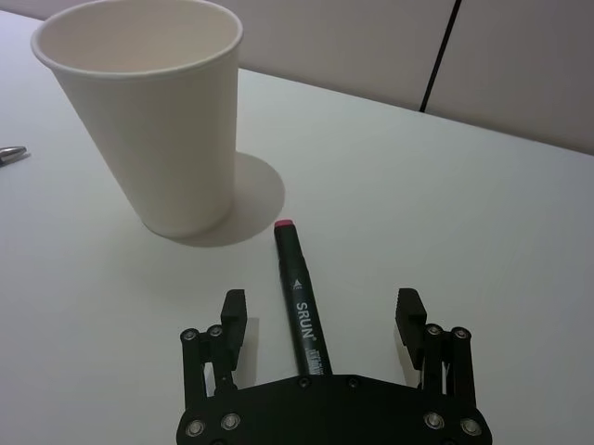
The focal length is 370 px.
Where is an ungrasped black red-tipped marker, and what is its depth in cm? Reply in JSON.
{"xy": [294, 273], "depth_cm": 20.1}
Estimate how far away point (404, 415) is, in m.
0.103
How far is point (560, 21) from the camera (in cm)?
26.1
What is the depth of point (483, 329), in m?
0.202
